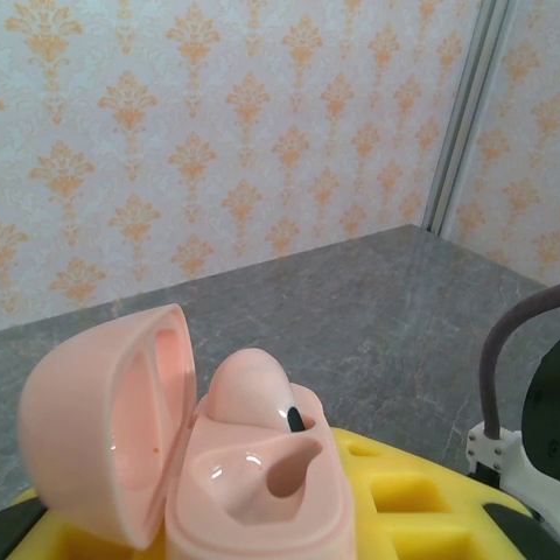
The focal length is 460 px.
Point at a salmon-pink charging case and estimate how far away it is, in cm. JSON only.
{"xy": [126, 455], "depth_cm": 6.7}
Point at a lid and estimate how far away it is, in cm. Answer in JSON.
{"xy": [107, 401], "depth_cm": 5.9}
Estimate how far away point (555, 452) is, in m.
0.16
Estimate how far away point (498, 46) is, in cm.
68.8
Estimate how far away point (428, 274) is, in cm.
66.3
